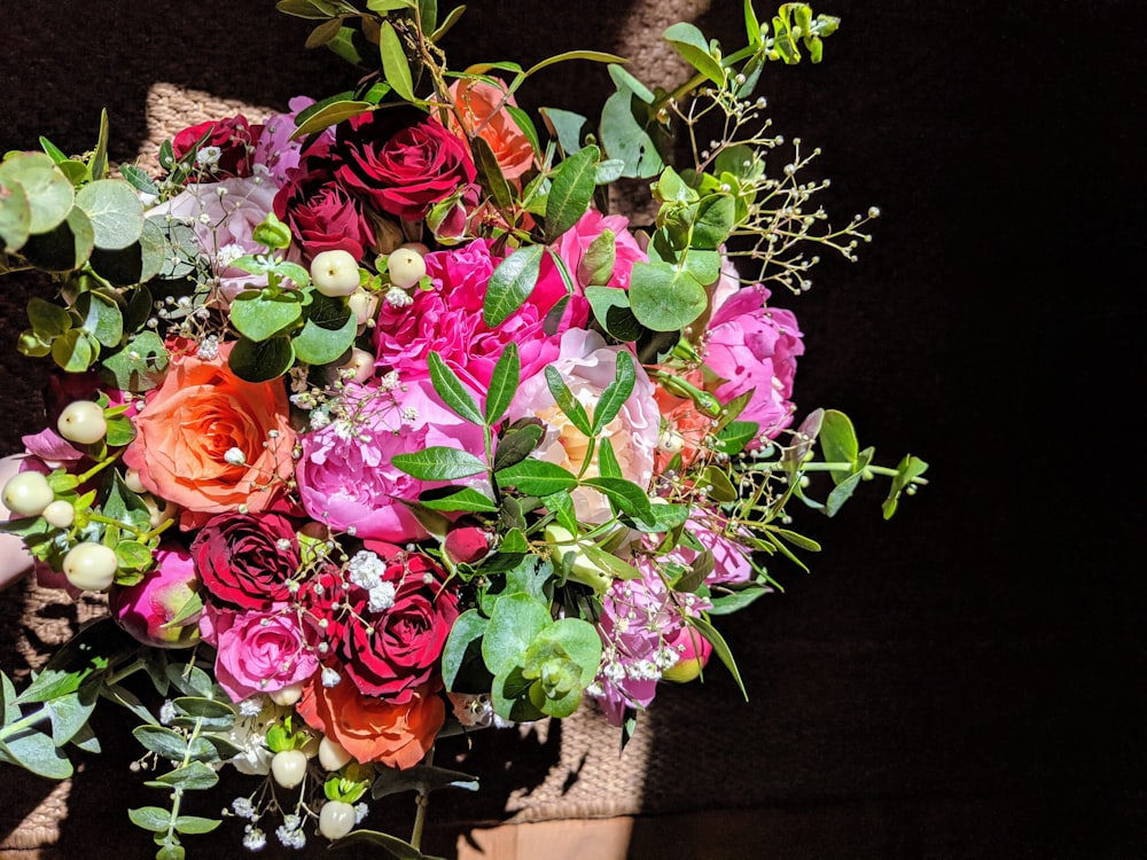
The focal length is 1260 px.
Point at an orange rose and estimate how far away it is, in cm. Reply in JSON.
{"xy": [213, 440], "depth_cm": 51.1}
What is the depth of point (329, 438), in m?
0.504
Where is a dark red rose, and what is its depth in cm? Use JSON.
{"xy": [397, 626], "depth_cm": 51.1}
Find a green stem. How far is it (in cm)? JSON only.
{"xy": [833, 467], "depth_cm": 61.7}
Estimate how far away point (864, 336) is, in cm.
83.9
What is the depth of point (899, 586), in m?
0.860
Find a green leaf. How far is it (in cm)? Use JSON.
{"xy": [420, 780], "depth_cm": 57.2}
